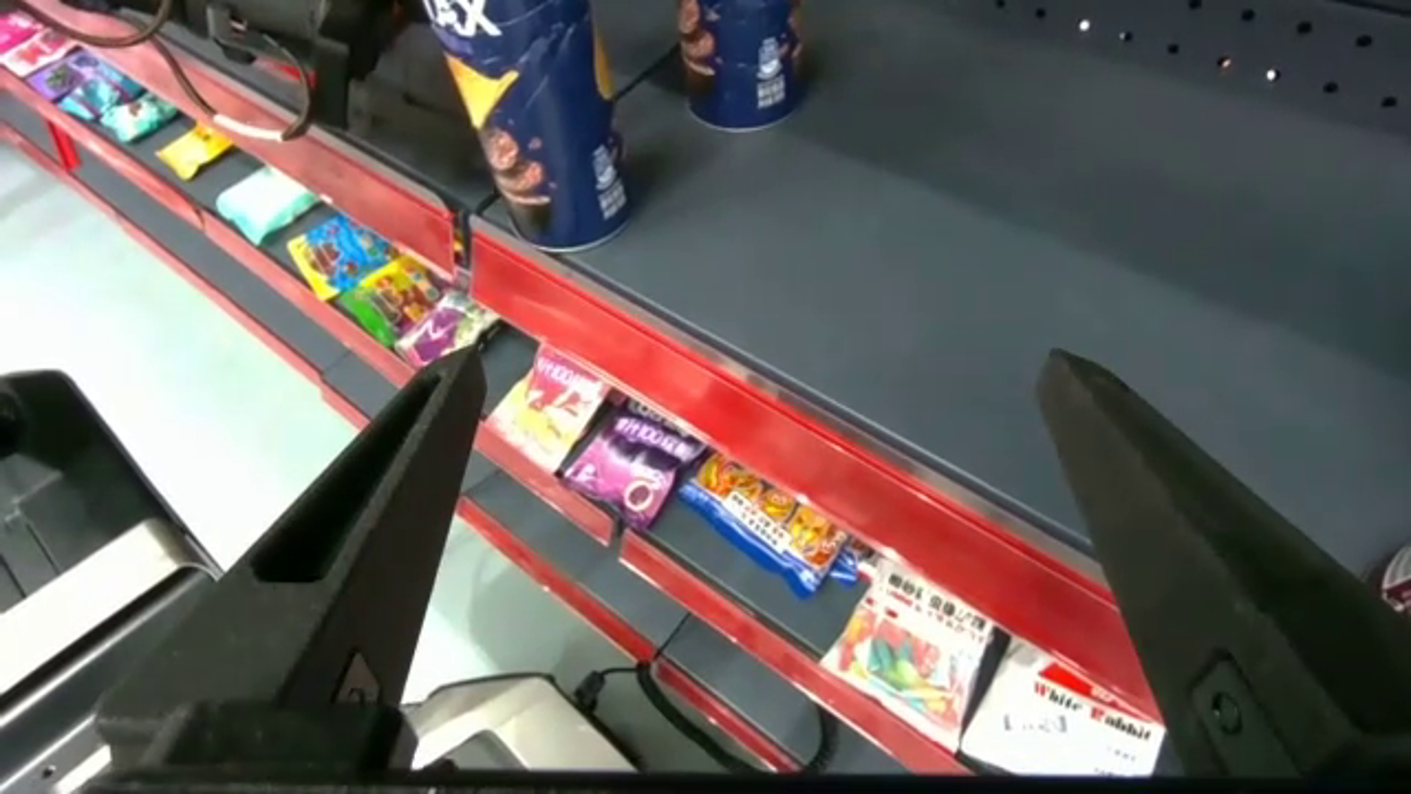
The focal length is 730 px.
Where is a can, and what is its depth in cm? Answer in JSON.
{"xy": [521, 45], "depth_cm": 26.6}
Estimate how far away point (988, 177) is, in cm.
36.7
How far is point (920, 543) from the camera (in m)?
0.286
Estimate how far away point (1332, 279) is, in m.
0.313
